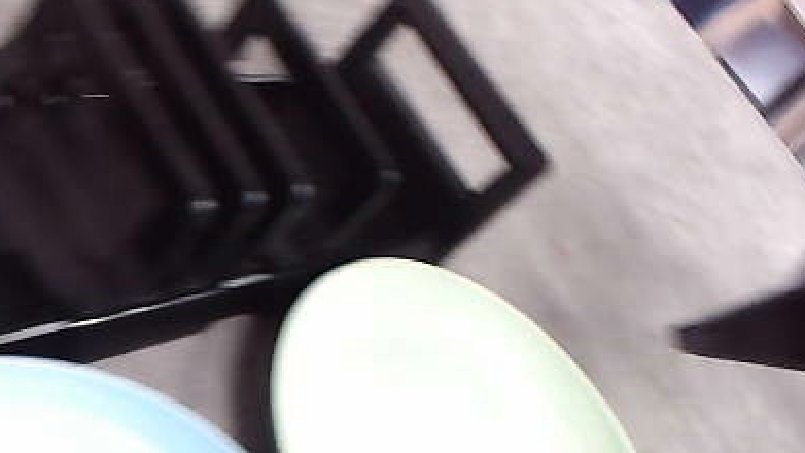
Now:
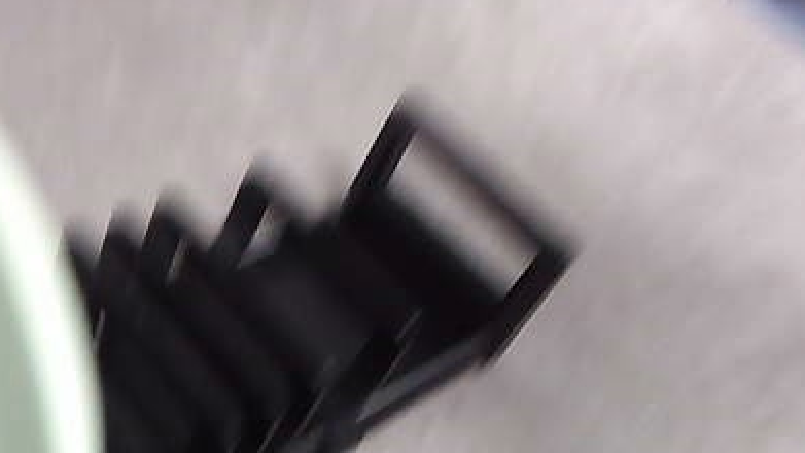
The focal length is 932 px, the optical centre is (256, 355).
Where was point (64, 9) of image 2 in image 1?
out of view
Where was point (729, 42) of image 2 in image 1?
[681, 64]
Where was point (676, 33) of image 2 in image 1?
[638, 40]
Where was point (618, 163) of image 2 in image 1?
[574, 131]
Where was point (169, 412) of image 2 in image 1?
[137, 177]
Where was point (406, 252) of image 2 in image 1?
[380, 131]
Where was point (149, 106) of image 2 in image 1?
out of view
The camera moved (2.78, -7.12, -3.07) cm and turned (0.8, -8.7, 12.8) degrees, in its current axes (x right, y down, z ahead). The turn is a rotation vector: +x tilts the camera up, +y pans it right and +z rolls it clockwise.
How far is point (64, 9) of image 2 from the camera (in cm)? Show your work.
In image 1: out of view, so can't triangulate
Estimated depth ≈ 59.7 cm
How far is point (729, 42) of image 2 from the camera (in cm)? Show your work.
In image 1: (681, 64)
Lens distortion: small
Without the rotation = (681, 64) rotated by (-0.8, 8.7, -12.8) degrees = (779, -54)
Shift in y = -54 - 42 = -96 px
Pixels from centre = -54 - 355 = -409 px
Depth = (focal length · move down - pixels from centre · move ahead) / shift = (932 · (-7.12) - (-409) · (-3.07)) / (-96) = (-6635.84 - 1255.63) / (-96) = -7891.47 / (-96) = 82.2 cm
